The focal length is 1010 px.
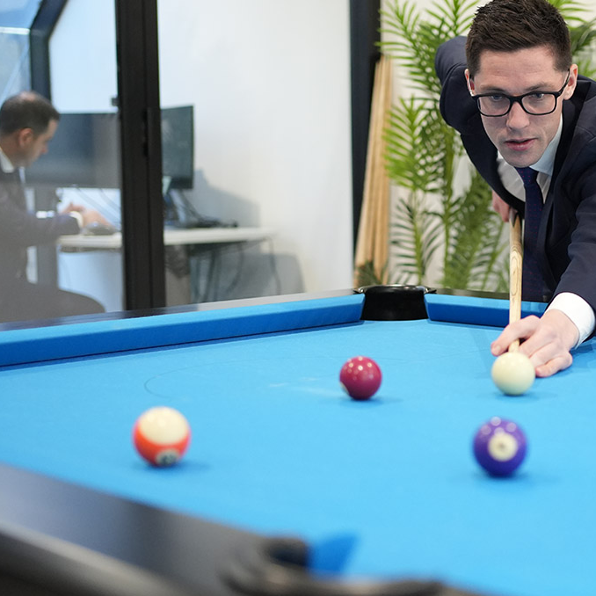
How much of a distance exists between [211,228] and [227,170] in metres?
0.29

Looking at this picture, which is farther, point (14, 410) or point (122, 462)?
point (14, 410)

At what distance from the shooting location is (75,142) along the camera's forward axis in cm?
417

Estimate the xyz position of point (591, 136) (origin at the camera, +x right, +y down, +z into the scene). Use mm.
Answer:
(660, -363, 2252)

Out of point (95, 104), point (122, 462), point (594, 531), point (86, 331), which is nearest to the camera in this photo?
point (594, 531)

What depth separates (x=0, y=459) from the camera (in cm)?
114

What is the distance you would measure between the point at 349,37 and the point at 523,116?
3171mm

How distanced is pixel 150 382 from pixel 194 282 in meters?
3.10

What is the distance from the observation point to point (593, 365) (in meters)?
1.78

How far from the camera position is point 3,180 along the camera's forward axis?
396 cm

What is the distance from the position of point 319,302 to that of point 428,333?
0.84ft

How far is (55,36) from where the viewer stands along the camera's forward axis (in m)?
4.04

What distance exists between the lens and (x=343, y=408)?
1398 millimetres

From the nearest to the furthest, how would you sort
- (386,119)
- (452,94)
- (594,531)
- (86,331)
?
1. (594,531)
2. (86,331)
3. (452,94)
4. (386,119)

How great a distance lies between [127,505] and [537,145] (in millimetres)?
1735

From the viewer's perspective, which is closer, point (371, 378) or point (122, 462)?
point (122, 462)

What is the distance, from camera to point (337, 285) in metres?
5.34

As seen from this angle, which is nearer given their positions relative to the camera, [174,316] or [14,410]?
[14,410]

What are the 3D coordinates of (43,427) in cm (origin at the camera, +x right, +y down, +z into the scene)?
(-32, 16, 130)

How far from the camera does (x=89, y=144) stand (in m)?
4.23

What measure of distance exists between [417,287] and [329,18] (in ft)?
10.4

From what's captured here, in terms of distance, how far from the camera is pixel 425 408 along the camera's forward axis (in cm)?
140

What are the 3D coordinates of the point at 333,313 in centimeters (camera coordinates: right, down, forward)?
(8, 3, 224)
